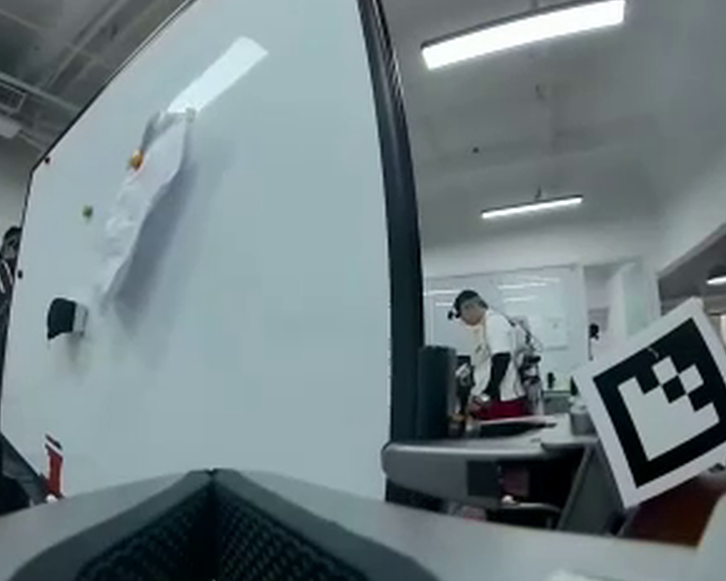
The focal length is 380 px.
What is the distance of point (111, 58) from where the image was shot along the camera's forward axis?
231.5 centimetres

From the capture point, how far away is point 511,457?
183 mm

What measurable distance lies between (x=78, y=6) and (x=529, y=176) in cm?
562.7

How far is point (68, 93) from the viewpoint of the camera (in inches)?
96.47

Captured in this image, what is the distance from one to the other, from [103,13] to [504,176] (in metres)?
5.184

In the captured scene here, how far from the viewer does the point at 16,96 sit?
180.6 centimetres

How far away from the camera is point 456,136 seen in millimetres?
4446

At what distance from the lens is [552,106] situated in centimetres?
388.7

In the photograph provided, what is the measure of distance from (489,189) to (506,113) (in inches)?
74.87

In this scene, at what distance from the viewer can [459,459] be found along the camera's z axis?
0.635 ft

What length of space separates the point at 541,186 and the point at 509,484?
21.229 ft

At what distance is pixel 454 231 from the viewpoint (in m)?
6.155

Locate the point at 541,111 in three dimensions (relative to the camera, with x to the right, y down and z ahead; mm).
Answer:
(2001, -1845, 3978)

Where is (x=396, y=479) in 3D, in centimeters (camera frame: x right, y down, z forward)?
(2.4, 10.7, 21.2)
